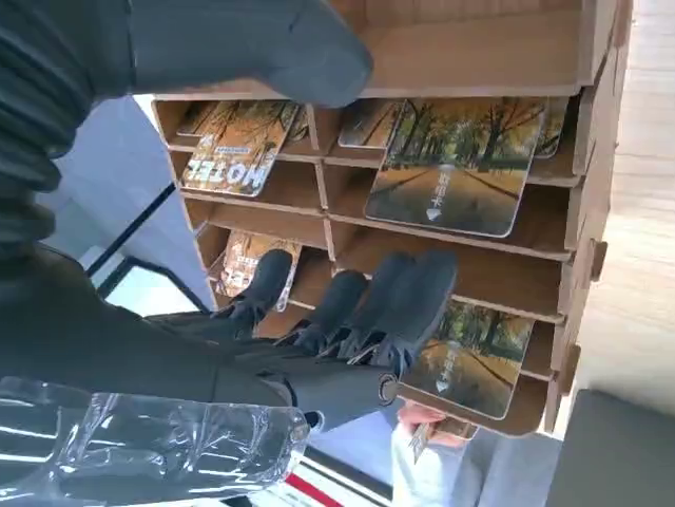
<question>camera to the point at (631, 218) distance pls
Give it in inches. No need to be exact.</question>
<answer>Roughly 9 in.</answer>
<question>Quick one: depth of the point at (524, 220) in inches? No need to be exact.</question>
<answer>Roughly 6 in.</answer>
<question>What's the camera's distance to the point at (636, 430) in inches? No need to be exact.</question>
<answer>Roughly 14 in.</answer>
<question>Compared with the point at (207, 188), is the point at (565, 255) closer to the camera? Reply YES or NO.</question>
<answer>YES.</answer>
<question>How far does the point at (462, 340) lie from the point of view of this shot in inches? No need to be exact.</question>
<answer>Roughly 7 in.</answer>
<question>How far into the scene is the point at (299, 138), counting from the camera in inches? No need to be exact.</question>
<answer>Roughly 8 in.</answer>
